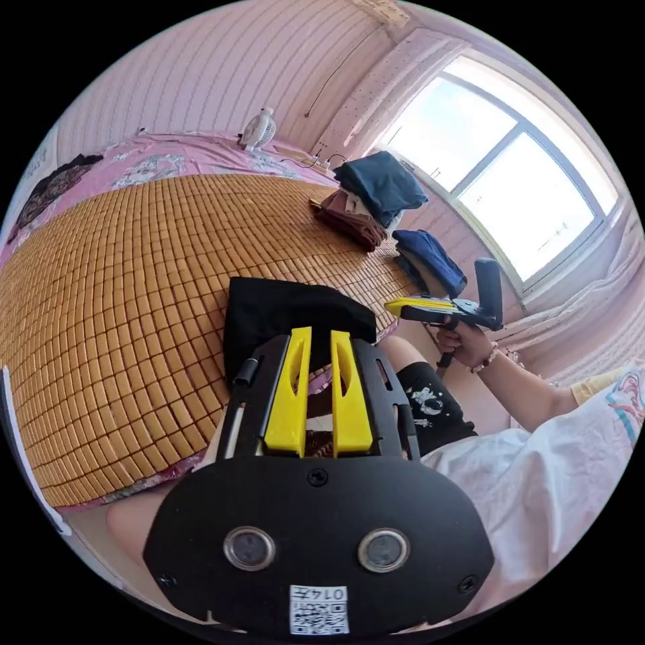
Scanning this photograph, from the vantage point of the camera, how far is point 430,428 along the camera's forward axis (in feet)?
0.967

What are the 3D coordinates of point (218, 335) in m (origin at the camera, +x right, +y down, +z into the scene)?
(-0.183, 0.011, 0.300)

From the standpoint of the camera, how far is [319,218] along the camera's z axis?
670mm

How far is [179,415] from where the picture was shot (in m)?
0.210

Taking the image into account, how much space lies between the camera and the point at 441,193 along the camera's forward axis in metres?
1.238

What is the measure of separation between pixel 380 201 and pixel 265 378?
0.683 meters

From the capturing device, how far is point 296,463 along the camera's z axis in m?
0.049

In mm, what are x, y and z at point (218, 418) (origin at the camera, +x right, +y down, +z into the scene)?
(-157, 132, 237)

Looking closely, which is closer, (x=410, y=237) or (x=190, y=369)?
(x=190, y=369)

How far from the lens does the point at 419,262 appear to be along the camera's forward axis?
2.246 ft

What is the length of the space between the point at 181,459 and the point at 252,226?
573 mm

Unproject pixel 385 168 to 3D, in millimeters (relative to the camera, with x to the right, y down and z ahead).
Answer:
(224, -586, 523)

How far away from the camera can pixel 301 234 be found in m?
0.569

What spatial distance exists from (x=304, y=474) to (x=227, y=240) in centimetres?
52.1

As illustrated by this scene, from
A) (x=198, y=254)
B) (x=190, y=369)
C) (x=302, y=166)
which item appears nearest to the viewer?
(x=190, y=369)

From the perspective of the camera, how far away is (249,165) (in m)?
0.721

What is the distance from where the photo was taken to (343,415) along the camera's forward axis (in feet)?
0.231

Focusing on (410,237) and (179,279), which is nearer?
(179,279)

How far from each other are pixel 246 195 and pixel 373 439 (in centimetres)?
79.3

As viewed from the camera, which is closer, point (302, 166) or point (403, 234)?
point (403, 234)

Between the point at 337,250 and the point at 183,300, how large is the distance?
0.496 metres

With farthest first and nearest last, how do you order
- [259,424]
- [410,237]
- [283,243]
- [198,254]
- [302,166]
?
[302,166]
[410,237]
[283,243]
[198,254]
[259,424]

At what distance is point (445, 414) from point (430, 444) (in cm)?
7.6
